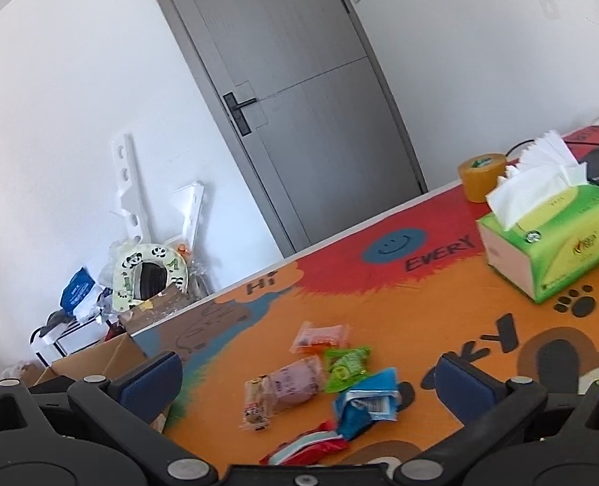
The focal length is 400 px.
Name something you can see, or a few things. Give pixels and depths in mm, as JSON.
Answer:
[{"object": "tape roll", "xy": [482, 175], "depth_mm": 529}, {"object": "pink packet", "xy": [298, 380], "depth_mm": 343}, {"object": "green tissue box", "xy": [556, 239], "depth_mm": 290}]

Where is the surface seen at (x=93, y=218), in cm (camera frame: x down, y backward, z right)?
(-14.6, -198.2, -113.0)

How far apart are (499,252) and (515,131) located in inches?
34.36

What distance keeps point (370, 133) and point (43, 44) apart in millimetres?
1883

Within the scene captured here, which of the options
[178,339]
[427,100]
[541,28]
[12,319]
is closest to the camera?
[178,339]

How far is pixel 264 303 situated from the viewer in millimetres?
569

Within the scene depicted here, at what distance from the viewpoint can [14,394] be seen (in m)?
0.069

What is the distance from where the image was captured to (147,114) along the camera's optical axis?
72.99 inches

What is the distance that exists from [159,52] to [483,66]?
4.988ft

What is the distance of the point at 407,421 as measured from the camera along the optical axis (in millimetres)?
275

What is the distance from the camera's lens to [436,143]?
1696mm

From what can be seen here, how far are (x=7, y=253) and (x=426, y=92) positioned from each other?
2.480 meters

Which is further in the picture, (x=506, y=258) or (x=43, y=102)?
(x=43, y=102)

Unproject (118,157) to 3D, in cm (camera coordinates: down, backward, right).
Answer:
(-44.9, -188.2, -93.7)

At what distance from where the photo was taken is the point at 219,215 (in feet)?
6.742

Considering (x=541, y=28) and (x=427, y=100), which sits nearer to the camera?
(x=541, y=28)

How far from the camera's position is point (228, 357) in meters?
0.475

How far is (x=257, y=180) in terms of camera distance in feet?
6.638
